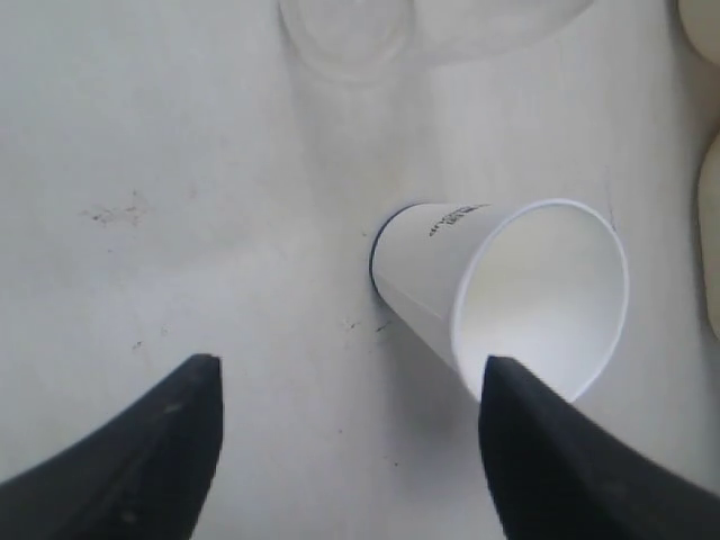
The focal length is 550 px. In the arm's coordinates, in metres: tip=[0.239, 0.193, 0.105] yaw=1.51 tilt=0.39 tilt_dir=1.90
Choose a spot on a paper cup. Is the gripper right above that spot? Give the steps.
Paper cup: pixel (495, 298)
Going straight down, the gripper lands at: (251, 266)
Error right in the image ≈ 0.109 m
Error up in the image ≈ -0.019 m
Image right, in the arm's axes = (cos(yaw), sin(yaw)) = (cos(1.51), sin(1.51)) = (0.061, 0.998)
Image up, in the arm's axes = (-sin(yaw), cos(yaw)) = (-0.998, 0.061)
Move = error right × image right + error up × image up = 0.109 × (0.061, 0.998) + (-0.019) × (-0.998, 0.061) = (0.026, 0.108) m
Target = tip + move = (0.239, 0.193) + (0.026, 0.108) = (0.265, 0.301) m
Length of the move = √(0.026² + 0.108²) = 0.111 m
Lined up (within 0.02 m)? 0.111 ≥ 0.02, so no
